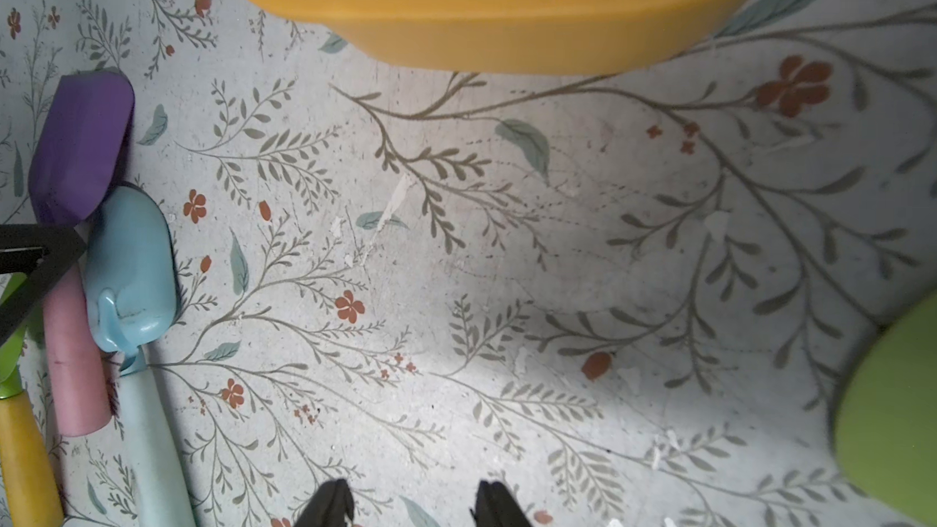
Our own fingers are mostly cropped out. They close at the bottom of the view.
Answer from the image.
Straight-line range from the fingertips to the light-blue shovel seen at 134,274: 20 cm.
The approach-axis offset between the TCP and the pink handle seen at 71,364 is 11 cm.
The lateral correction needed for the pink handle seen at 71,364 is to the left.
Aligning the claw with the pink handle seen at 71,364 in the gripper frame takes 20 cm to the left and 5 cm down.
